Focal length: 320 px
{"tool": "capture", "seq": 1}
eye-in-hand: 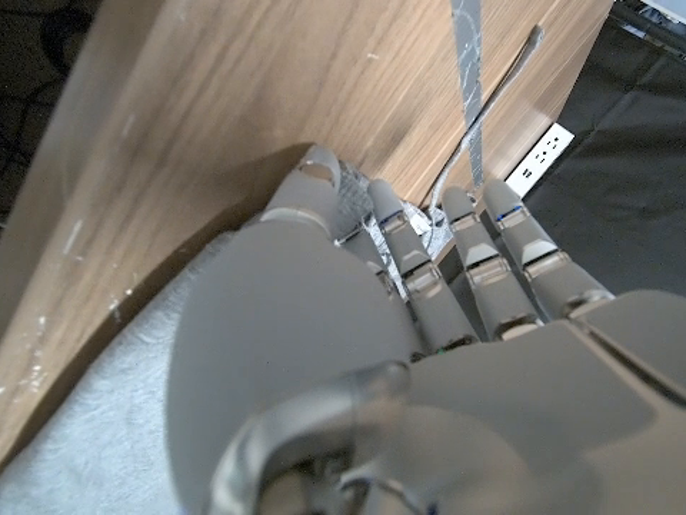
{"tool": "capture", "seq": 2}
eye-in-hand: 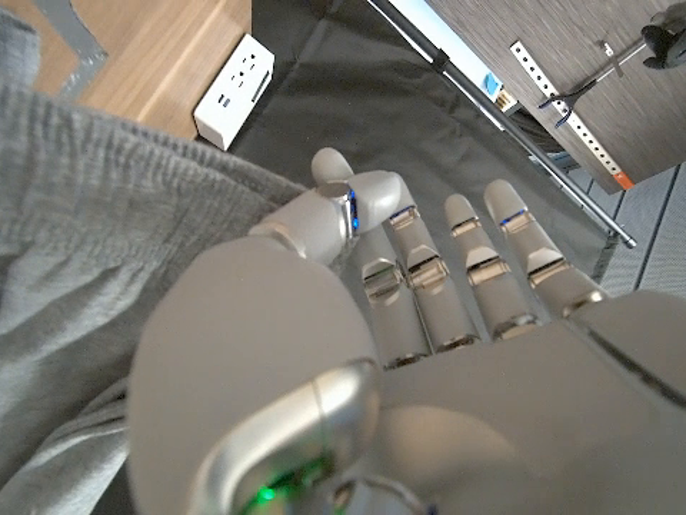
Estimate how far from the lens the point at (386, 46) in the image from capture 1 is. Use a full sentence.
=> Measured from the camera, the point at (386, 46) in the image from capture 1 is 12.2 centimeters away.
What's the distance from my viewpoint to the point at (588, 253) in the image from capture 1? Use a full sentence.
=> The camera's distance to the point at (588, 253) in the image from capture 1 comes out to 60.3 centimeters.
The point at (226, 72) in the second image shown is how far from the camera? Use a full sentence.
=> The depth of the point at (226, 72) in the second image shown is 46.1 centimeters.
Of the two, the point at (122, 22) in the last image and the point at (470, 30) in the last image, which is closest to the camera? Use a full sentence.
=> Of the point at (122, 22) in the last image and the point at (470, 30) in the last image, nearest the camera position is the point at (122, 22) in the last image.
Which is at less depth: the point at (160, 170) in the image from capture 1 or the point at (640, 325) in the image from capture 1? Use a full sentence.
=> The nearer to the camera, of the point at (160, 170) in the image from capture 1 and the point at (640, 325) in the image from capture 1, is the point at (640, 325) in the image from capture 1.
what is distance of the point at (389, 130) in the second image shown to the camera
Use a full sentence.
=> The picture puts the point at (389, 130) in the second image shown at a depth of 58.6 centimeters.
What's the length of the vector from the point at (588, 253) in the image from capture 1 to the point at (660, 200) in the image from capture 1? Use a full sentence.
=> Measured in 3D, the distance from the point at (588, 253) in the image from capture 1 to the point at (660, 200) in the image from capture 1 is 14.5 centimeters.
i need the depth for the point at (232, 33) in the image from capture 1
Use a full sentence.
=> Seen from the camera, the point at (232, 33) in the image from capture 1 lies at a depth of 8.3 centimeters.
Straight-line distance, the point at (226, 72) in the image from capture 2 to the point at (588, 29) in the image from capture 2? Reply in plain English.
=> Straight-line distance, the point at (226, 72) in the image from capture 2 to the point at (588, 29) in the image from capture 2: 131.7 centimeters.
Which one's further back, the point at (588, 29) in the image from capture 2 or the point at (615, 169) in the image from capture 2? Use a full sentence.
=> Of the point at (588, 29) in the image from capture 2 and the point at (615, 169) in the image from capture 2, the one sitting further away is the point at (615, 169) in the image from capture 2.
